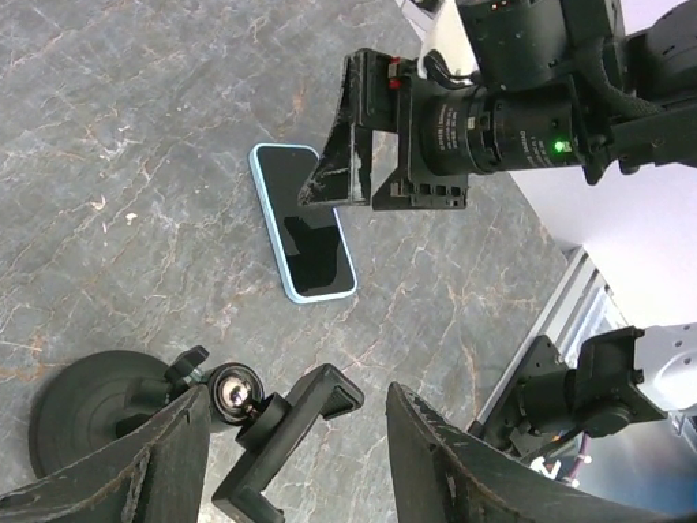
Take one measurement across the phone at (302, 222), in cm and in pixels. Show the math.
True size ≈ 15.2 cm
Opposite edges: (281, 145), (325, 300)
Size in pixels = √((325 - 281)² + (300 - 145)²) = 161 px
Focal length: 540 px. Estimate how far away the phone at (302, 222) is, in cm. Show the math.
Distance from the camera = focal length · true size / size in pixels = 540 · 15.2 / 161 = 51.0 cm
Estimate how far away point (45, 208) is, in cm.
37.4
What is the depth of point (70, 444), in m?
0.33
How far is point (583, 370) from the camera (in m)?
0.52
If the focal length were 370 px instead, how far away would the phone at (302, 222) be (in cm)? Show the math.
Distance from the camera = focal length · true size / size in pixels = 370 · 15.2 / 161 = 34.9 cm
